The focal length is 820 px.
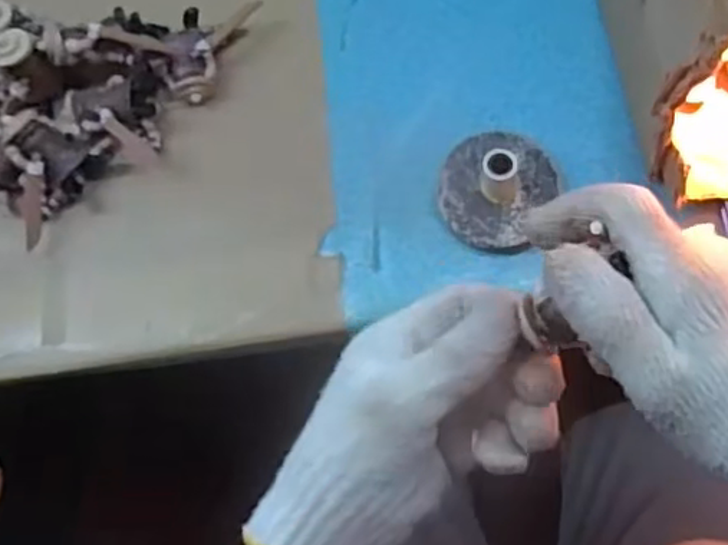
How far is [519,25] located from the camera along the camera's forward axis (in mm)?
557

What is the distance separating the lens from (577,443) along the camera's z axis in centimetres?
68.4

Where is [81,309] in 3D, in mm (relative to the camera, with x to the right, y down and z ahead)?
(-167, 19, 541)

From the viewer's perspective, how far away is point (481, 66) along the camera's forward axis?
55.4 cm

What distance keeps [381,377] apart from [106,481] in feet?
1.315

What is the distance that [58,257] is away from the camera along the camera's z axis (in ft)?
1.809

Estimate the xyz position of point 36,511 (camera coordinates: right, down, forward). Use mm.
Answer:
(-230, 169, 664)

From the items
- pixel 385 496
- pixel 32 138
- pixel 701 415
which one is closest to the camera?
pixel 701 415

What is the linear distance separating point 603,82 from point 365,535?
33.4 cm

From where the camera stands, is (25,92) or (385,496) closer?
(385,496)

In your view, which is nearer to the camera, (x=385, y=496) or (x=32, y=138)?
(x=385, y=496)

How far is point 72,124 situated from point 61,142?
0.018m

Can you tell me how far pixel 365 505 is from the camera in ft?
1.171

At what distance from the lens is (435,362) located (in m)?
0.358

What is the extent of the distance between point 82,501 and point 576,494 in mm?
383

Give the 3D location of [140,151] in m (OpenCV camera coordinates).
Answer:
(-0.141, -0.081, 0.559)

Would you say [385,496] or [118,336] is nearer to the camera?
[385,496]

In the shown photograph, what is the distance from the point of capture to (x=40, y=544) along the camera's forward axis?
664 millimetres

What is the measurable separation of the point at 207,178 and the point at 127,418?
0.243m

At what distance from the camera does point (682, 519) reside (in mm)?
640

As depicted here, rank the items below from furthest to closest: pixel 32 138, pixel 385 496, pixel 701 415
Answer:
pixel 32 138 → pixel 385 496 → pixel 701 415

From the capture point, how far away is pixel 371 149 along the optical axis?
0.545m

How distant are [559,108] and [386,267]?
0.159 m
